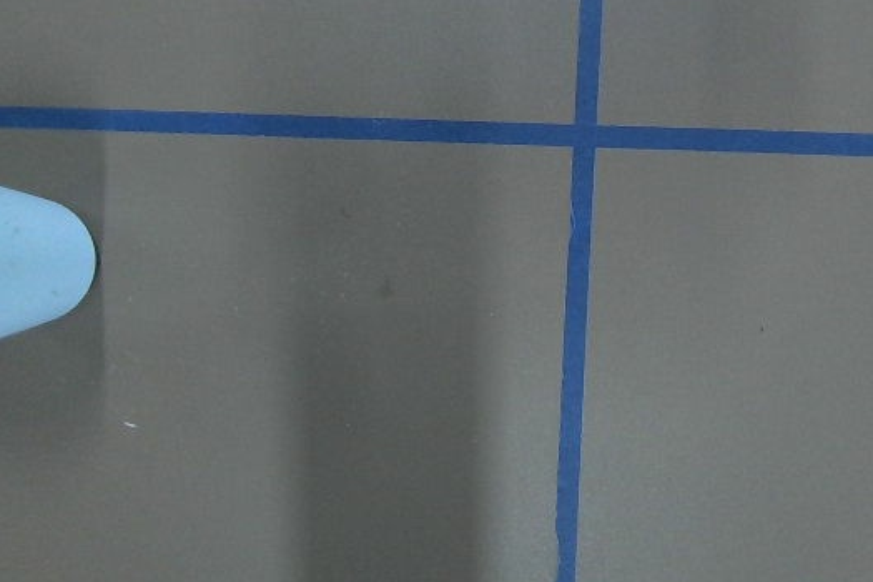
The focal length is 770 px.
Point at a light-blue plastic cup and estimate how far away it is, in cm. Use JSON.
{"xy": [49, 260], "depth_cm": 31.7}
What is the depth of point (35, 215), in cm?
31.9
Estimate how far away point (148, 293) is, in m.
0.360
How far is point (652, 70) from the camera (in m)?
0.345
